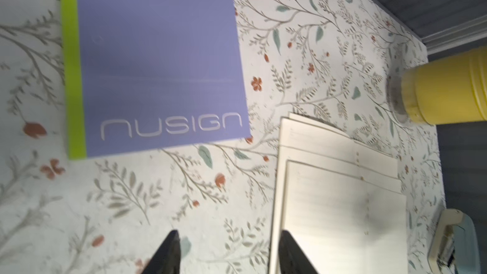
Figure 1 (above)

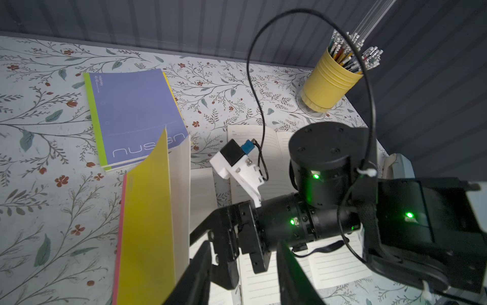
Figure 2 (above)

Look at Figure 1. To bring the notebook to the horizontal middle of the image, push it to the right.
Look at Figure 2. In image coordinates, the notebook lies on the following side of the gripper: left.
